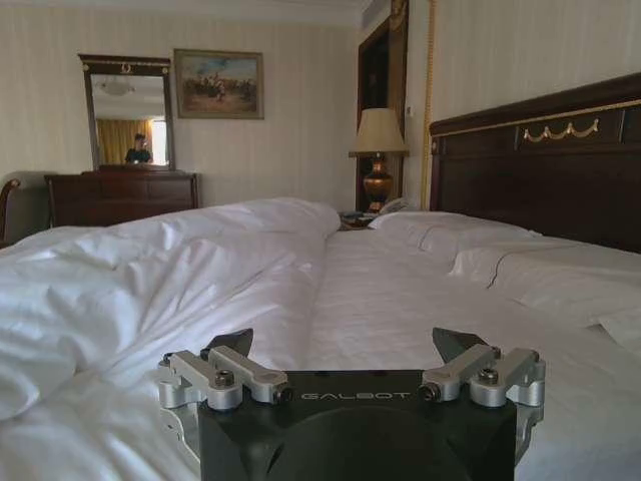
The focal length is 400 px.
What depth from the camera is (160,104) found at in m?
3.528

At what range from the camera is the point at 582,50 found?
138.6 centimetres

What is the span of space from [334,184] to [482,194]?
2.239 metres

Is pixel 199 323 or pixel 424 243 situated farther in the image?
pixel 424 243

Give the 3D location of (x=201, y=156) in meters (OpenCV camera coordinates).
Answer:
(-1.137, -0.850, 3.725)

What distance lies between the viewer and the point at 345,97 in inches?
153.48

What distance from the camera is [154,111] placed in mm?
3529

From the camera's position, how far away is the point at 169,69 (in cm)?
349.3

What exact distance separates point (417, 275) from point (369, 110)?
5.784 feet

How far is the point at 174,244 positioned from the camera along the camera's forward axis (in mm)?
623

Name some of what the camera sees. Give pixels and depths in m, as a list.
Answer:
- white bedding [381, 291]: 1.129 m

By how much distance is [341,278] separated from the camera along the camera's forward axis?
4.151 feet

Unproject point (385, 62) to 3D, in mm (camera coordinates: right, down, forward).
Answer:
(584, -1705, 3636)

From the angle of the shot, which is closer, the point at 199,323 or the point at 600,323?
the point at 199,323

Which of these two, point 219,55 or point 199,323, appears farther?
point 219,55

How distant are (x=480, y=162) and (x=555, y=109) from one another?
1.642 feet

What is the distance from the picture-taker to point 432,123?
2.319m

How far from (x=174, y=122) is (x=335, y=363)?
3.497 metres
